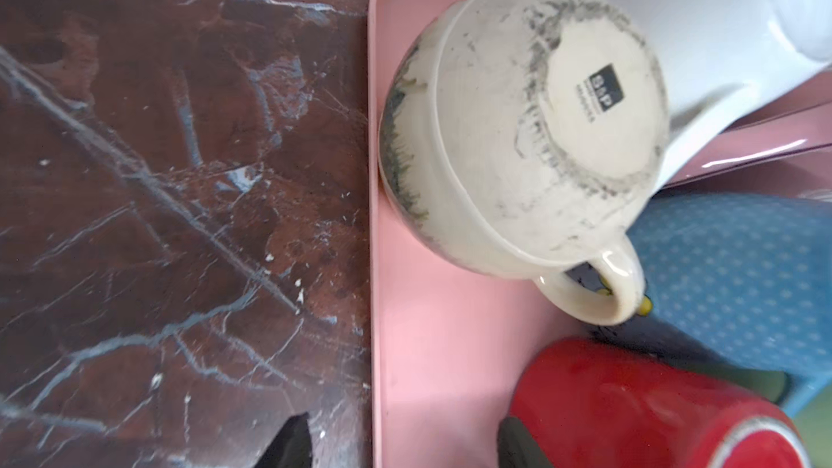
**Measuring distance in pixels from the image's bottom edge, which of the glossy red mug at [636, 444] or the speckled cream stoneware mug at [516, 115] is closer?**
the glossy red mug

**Suppose the glossy red mug at [636, 444] gets bumped rightward in the photo. Does that move it toward the centre?**
no

**Sorting by position in the frame with the lowest in the image listed first, which of the speckled cream stoneware mug at [516, 115] or the glossy red mug at [636, 444] comes first?**
the glossy red mug

